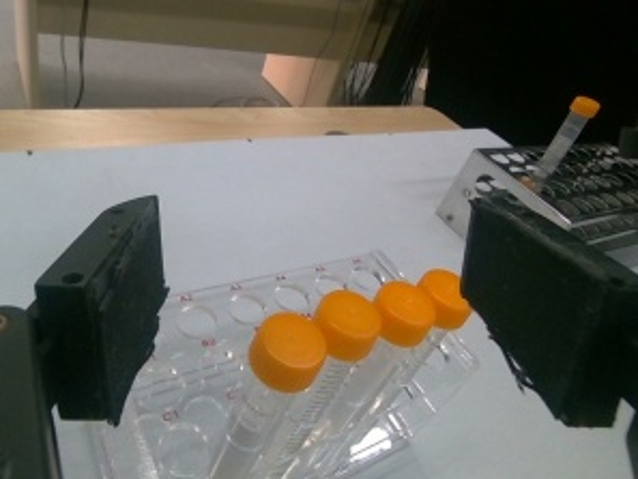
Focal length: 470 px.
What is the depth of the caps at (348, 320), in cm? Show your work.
Real size ≈ 2.2 cm
Edges: (335, 290), (364, 357)
Size in the image = √((364 - 335)² + (357 - 290)²) = 73 px
Distance from the camera = focal length · real size / size in the image = 470 · 2.2 / 73 = 14.2 cm
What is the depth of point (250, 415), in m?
0.147
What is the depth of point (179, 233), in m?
0.336
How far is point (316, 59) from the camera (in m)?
2.002
